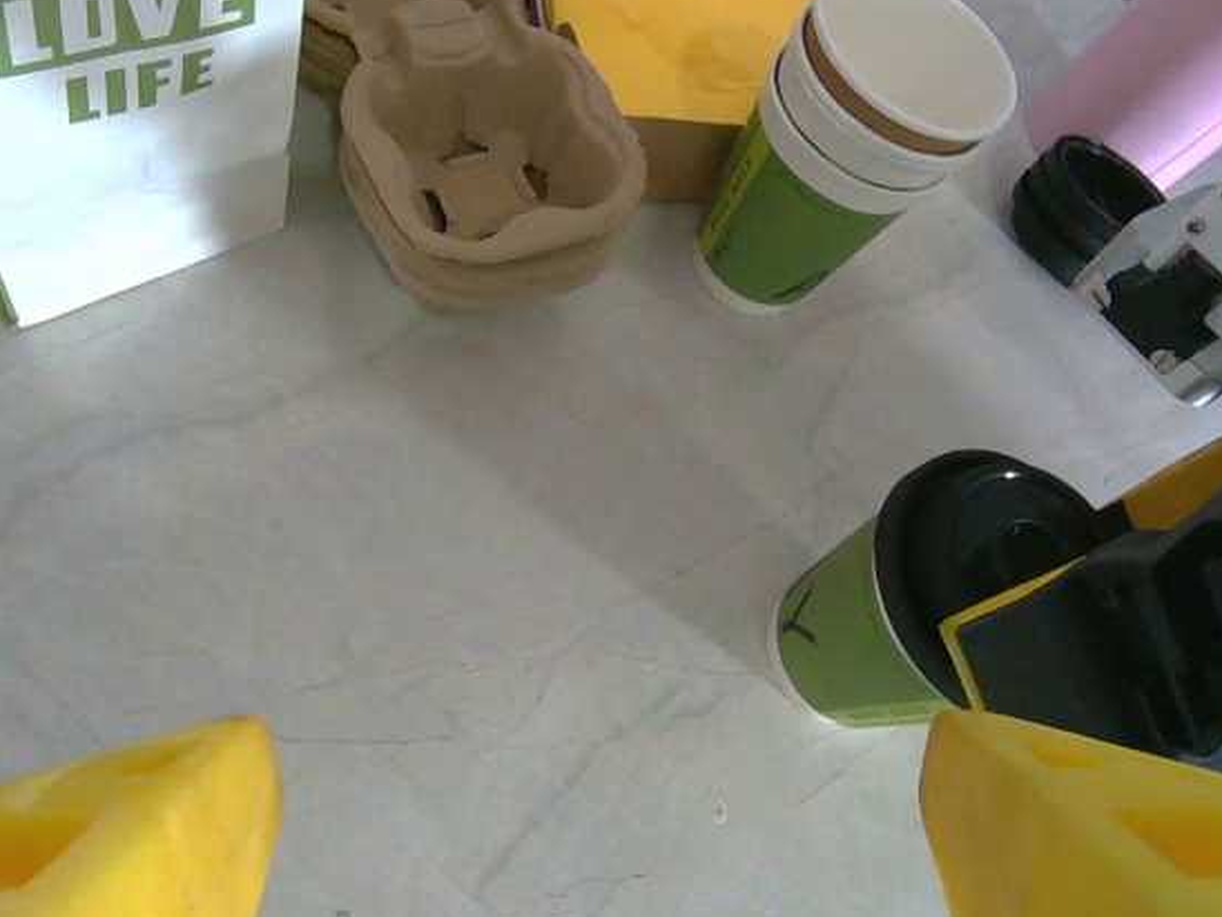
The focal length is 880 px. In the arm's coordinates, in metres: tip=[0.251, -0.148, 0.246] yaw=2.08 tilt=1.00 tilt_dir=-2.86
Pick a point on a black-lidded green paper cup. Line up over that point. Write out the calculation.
Black-lidded green paper cup: pixel (839, 641)
Going straight down, the gripper lands at: (362, 868)
Offset right in the picture ≈ 0.148 m
Offset up in the picture ≈ 0.070 m
Picture right, in the arm's axes = (cos(yaw), sin(yaw)) = (cos(2.08), sin(2.08)) = (-0.487, 0.873)
Picture up, in the arm's axes = (-sin(yaw), cos(yaw)) = (-0.873, -0.487)
Move = offset right × picture right + offset up × picture up = 0.148 × (-0.487, 0.873) + 0.070 × (-0.873, -0.487) = (-0.133, 0.095) m
Target = tip + move = (0.251, -0.148) + (-0.133, 0.095) = (0.118, -0.053) m
Length of the move = √((-0.133)² + 0.095²) = 0.163 m
Lined up before moving (within 0.02 m)? 0.163 ≥ 0.02, so no
